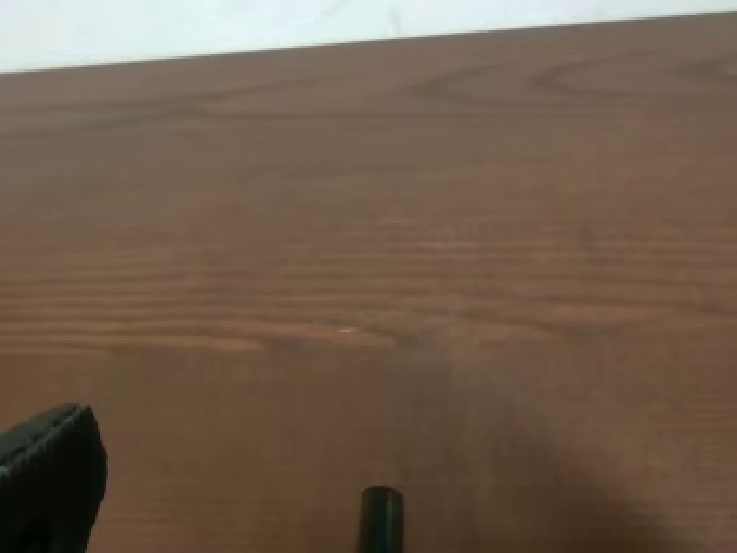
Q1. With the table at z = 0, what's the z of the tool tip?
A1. 157 millimeters

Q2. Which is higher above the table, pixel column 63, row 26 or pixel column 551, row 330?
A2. pixel column 63, row 26

